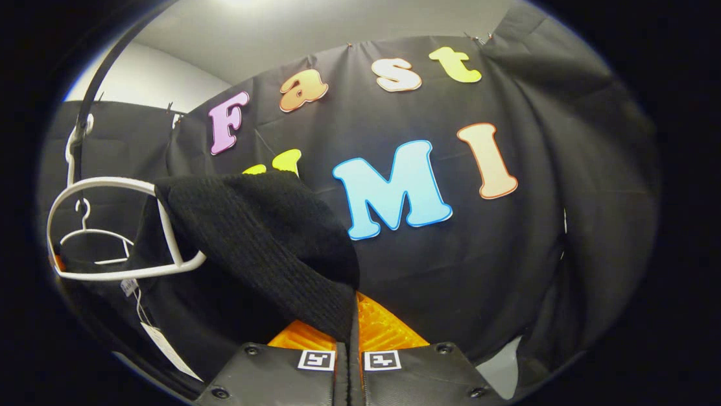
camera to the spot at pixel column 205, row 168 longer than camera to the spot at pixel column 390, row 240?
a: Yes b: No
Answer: a
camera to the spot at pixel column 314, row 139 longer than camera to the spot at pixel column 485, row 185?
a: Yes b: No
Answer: a
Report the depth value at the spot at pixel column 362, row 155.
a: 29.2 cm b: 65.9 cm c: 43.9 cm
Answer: b
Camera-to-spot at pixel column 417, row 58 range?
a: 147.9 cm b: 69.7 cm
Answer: b
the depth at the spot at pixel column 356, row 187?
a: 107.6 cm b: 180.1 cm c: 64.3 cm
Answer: c
